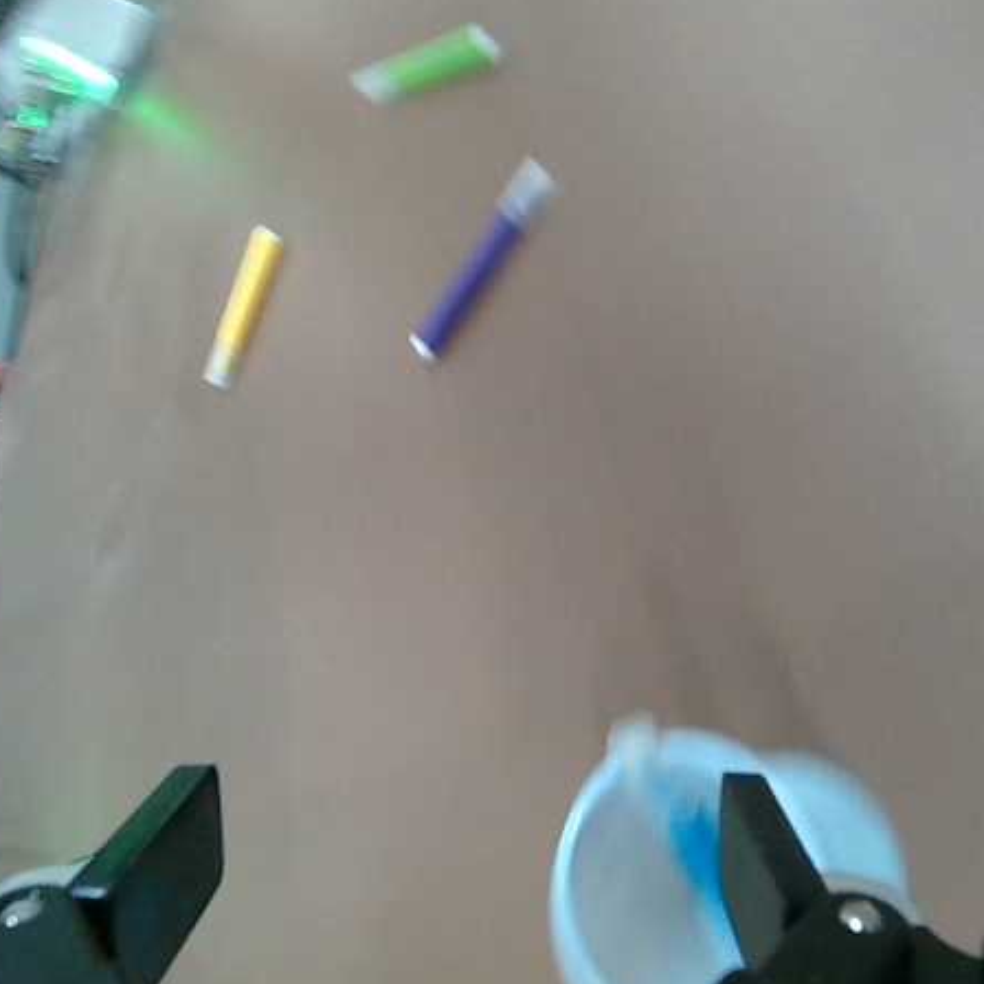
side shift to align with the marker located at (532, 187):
right: 1.3 centimetres
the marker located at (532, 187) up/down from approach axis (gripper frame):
up: 19.4 centimetres
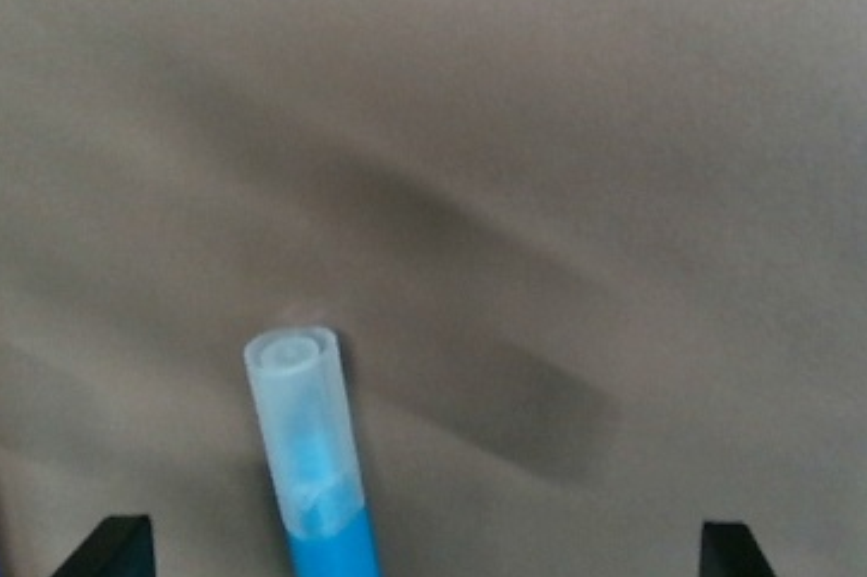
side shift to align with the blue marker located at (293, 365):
left: 2.4 centimetres
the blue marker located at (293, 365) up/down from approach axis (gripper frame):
up: 3.4 centimetres
